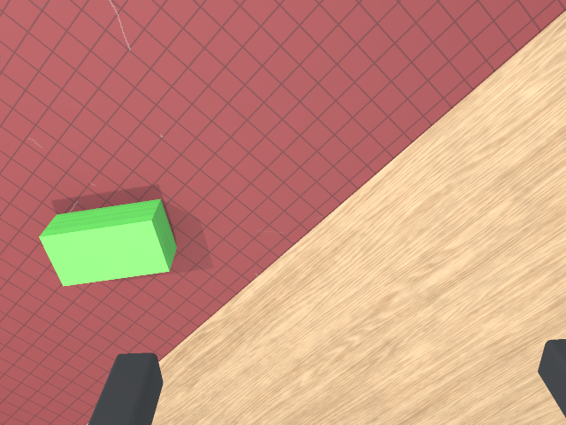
How far into the scene is the block at (110, 243), counting from the camera, in cm?
28.1 cm
How far into the scene is the surface at (421, 303), counting from the camera, in cm?
139.3 cm
How far into the scene is the surface at (565, 133), counting from the camera, in cm?
113.6 cm
